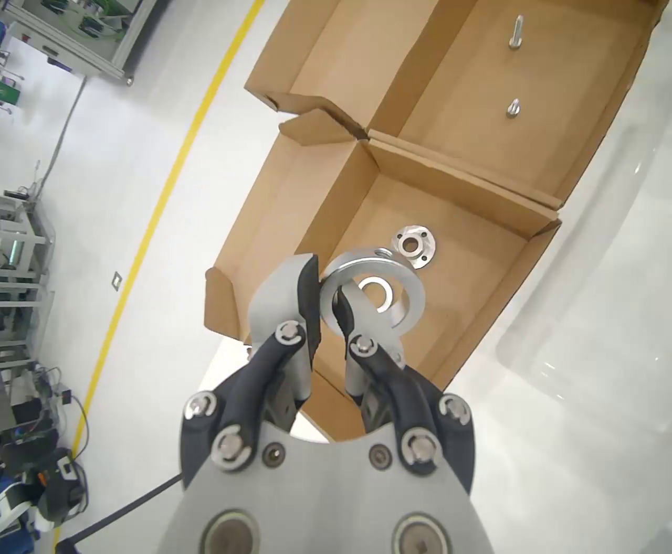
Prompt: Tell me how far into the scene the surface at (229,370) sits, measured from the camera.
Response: About 45.2 centimetres.

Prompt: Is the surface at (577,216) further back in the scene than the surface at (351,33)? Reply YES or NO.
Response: NO.

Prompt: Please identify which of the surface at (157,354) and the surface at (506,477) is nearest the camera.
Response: The surface at (506,477).

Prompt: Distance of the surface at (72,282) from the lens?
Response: About 225.8 centimetres.

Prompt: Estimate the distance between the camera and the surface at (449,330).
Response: About 29.5 centimetres.

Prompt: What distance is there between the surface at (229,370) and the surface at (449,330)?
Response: About 37.3 centimetres.

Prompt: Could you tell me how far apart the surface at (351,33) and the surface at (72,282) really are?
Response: About 314.8 centimetres.

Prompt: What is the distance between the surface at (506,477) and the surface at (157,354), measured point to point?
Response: About 195.4 centimetres.

